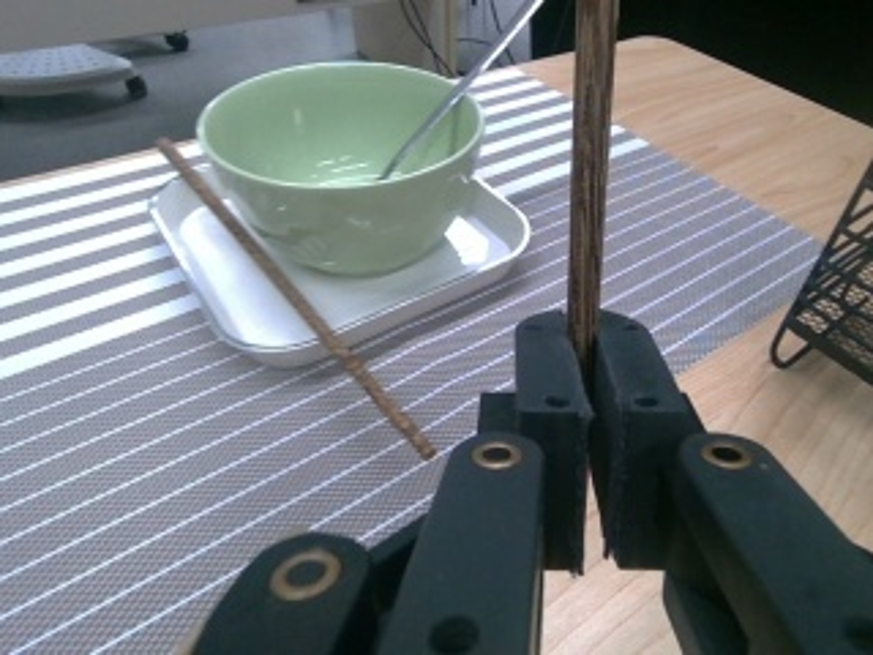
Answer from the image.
> Width across the green bowl, please. [millimeters]
About 100 mm
> Give me the direct distance from the white tray near <364, 307> to the brown chopstick near <192, 178>. [millimeters]
About 118 mm
